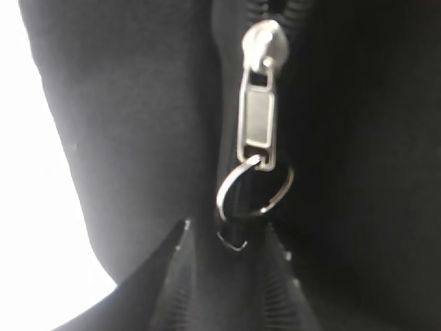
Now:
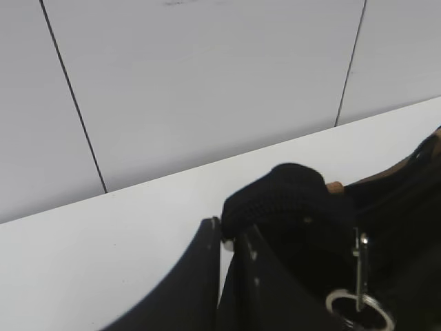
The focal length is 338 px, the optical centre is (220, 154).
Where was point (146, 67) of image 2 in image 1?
out of view
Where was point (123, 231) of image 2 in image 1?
out of view
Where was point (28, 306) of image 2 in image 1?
out of view
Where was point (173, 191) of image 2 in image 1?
out of view
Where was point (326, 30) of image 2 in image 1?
out of view
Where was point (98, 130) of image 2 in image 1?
out of view
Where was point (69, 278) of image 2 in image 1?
out of view
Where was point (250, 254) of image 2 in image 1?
on the gripper
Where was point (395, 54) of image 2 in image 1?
out of view
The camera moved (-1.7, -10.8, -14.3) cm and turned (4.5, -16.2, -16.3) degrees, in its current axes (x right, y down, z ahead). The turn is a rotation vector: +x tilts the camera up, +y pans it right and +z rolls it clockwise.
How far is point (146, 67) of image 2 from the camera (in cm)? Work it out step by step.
Same point in image 1: out of view, so can't triangulate
Estimated depth ≈ 40.1 cm
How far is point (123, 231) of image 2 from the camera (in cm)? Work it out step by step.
Same point in image 1: out of view, so can't triangulate
Estimated depth ≈ 41.3 cm
